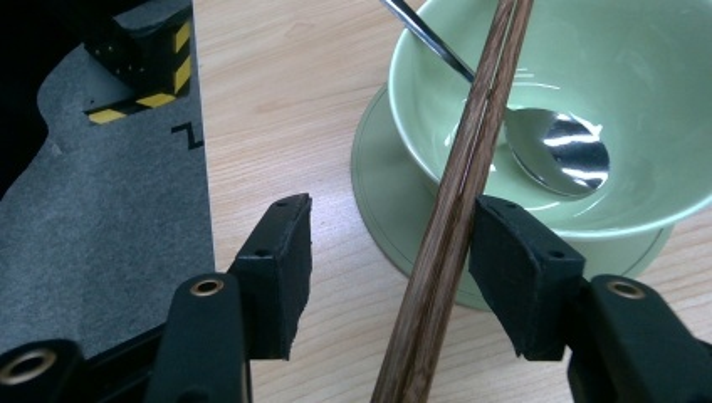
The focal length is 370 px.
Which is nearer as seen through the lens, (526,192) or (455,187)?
(455,187)

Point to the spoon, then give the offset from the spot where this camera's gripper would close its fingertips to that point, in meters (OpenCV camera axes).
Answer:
[554,146], offset (0.076, -0.031, 0.042)

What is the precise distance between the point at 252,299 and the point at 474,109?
0.270 feet

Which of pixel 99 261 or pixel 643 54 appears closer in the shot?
pixel 643 54

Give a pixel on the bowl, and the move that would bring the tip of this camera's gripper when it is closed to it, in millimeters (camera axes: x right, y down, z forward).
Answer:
(586,108), offset (103, -53, 63)

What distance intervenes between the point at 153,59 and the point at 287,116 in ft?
3.905

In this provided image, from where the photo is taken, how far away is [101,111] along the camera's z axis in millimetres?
1134

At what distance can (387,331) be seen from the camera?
17.2cm

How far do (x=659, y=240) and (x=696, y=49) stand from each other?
8.1 cm

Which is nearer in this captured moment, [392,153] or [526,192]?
[526,192]

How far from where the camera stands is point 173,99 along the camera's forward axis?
1.120 m

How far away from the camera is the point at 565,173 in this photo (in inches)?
6.11

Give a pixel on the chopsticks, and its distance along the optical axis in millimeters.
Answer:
(457, 219), 95 millimeters

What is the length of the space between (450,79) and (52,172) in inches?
51.95

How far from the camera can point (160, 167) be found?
1027 millimetres

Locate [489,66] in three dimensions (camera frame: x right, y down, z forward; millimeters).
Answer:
(43, -44, 119)

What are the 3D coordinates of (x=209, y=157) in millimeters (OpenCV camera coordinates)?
(-92, -28, 226)

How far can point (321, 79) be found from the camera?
0.234 m

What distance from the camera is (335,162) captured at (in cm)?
21.0

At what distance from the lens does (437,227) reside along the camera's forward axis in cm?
9.4
